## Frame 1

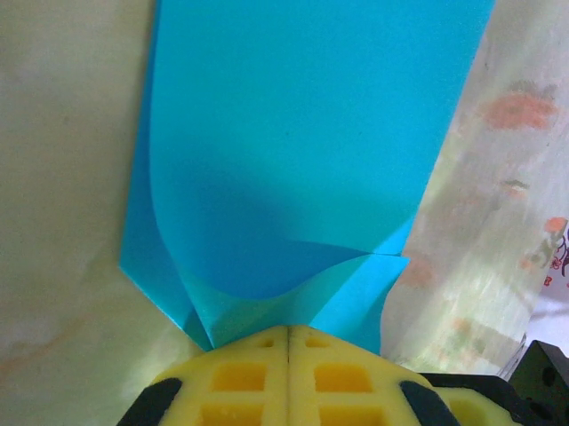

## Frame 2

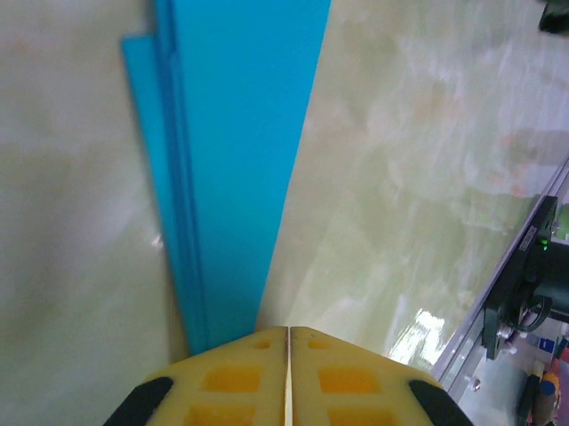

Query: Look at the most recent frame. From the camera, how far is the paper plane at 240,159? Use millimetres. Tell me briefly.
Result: 73 millimeters or so.
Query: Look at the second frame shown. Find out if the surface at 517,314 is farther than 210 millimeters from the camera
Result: Yes
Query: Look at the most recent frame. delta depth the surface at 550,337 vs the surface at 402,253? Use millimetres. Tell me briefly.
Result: Close to 490 millimeters.
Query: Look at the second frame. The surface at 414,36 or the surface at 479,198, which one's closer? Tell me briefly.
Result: The surface at 414,36, it seems.
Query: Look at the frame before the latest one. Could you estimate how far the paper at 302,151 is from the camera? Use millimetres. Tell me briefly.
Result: 78 millimeters or so.
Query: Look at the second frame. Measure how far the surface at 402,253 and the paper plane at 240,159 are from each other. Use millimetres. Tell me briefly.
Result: roughly 96 millimeters
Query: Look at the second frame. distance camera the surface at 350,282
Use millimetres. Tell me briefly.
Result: It's about 119 millimeters away.
